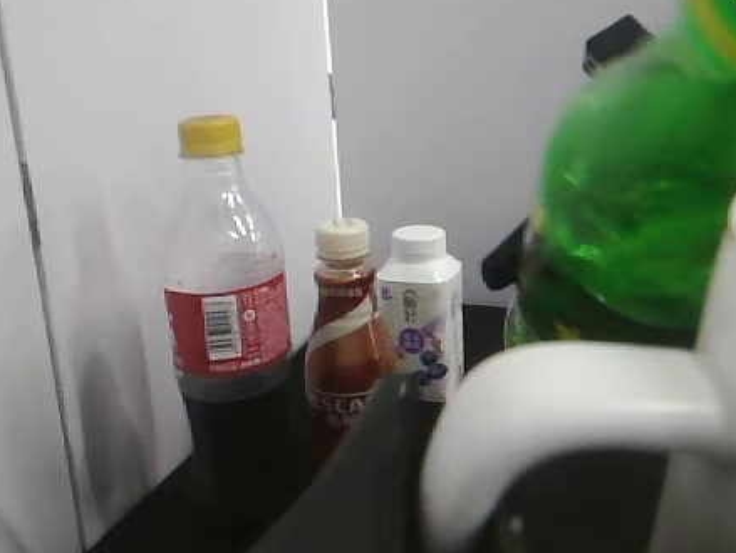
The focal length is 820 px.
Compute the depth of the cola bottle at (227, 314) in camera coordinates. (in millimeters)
Approx. 391mm
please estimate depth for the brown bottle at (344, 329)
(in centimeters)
Approx. 46.1cm
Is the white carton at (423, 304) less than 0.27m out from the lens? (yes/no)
No
